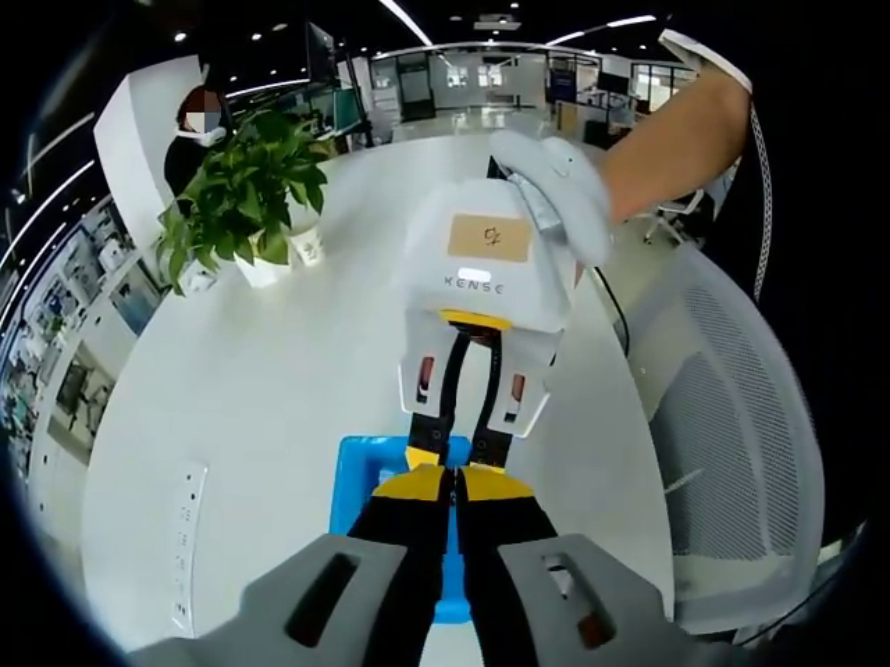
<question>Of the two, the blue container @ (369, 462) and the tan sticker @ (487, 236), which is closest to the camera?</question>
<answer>tan sticker</answer>
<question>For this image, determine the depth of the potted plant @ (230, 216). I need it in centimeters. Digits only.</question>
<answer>36.5</answer>
